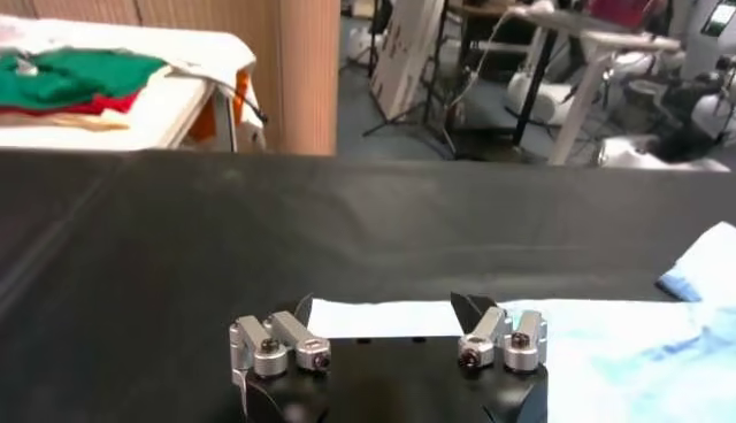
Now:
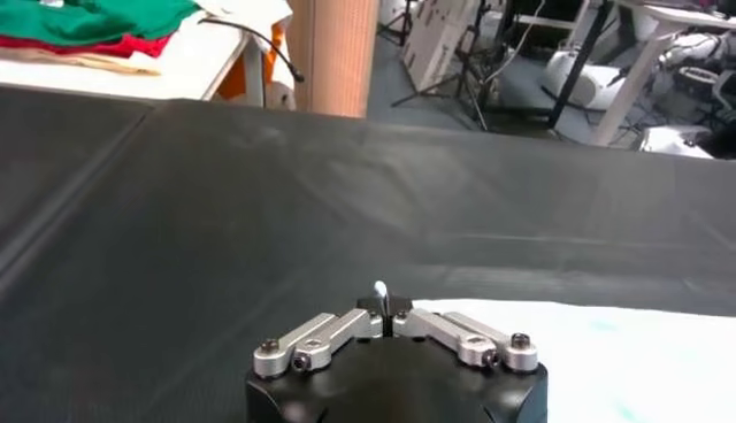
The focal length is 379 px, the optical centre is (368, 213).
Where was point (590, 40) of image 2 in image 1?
[542, 64]
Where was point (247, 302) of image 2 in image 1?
[207, 322]
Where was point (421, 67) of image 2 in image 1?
[389, 96]
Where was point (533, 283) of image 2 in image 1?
[457, 287]
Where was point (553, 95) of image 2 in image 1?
[516, 115]
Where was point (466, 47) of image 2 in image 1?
[428, 76]
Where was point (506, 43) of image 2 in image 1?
[469, 68]
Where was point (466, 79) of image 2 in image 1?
[431, 106]
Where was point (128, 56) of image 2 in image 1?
[99, 114]
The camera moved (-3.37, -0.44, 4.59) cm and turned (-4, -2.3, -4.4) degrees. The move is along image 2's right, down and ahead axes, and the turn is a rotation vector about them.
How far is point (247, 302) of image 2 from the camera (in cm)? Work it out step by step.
Same point in image 1: (207, 322)
Lens distortion: small
Without the rotation = (207, 322) rotated by (4, 2.3, 4.4) degrees = (220, 281)
Shift in x = 220 − 247 = -27 px
Pixels from centre = 220 − 368 = -148 px
Depth = (focal length × move right − pixels from centre × move ahead) ÷ shift = (379 × (-3.37) − (-148) × 4.59) ÷ (-27) = (-1277.23 − (-679.32)) ÷ (-27) = -597.91 ÷ (-27) = 22.1 cm
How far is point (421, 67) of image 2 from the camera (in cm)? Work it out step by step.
Same point in image 1: (389, 96)
Lens distortion: small
Without the rotation = (389, 96) rotated by (4, 2.3, 4.4) degrees = (415, 69)
Shift in x = 415 − 421 = -6 px, too small to triangulate
Depth by eye ≈ 248.4 cm
